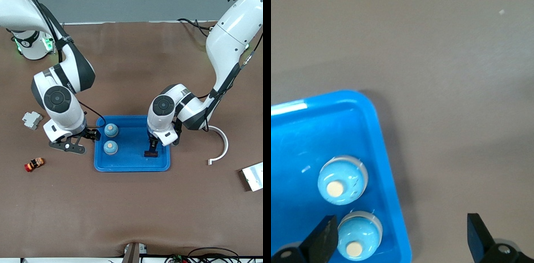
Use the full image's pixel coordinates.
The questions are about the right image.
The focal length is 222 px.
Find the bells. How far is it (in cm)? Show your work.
Position in the image: (343, 180)
Edges: (317, 180), (368, 180)
Span in the image = 368 - 317 = 51 px
Actual span ~ 6.2 cm
Distance from the camera = focal length * actual span / span in the image = 222 * 6.2 / 51 = 27.0 cm
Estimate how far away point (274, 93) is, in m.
0.290
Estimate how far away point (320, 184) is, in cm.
27.3
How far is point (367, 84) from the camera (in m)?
0.293
